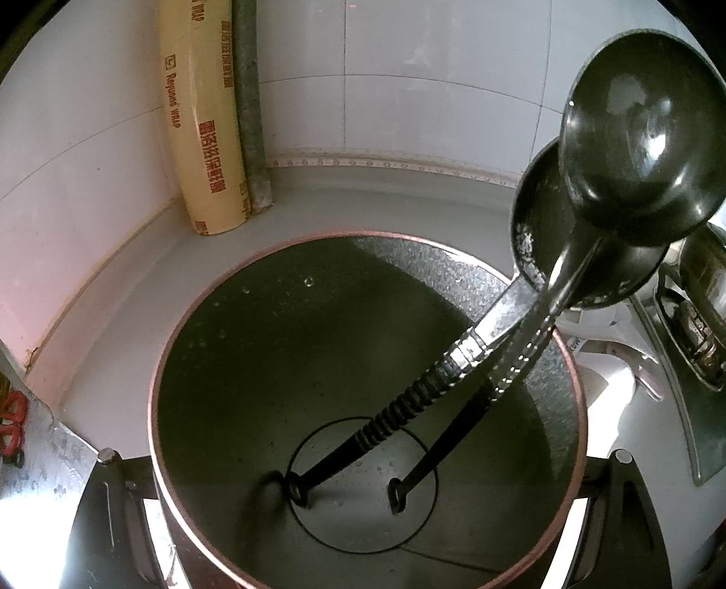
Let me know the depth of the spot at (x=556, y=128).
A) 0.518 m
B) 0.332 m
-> B)
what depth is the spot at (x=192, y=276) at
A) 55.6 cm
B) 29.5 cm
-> B)
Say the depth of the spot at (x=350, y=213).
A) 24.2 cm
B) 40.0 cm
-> B)
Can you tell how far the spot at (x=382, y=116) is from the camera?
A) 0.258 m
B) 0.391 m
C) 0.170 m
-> B)
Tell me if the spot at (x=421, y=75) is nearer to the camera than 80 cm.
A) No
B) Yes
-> B)
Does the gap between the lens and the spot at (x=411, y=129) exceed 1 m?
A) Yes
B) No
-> B)
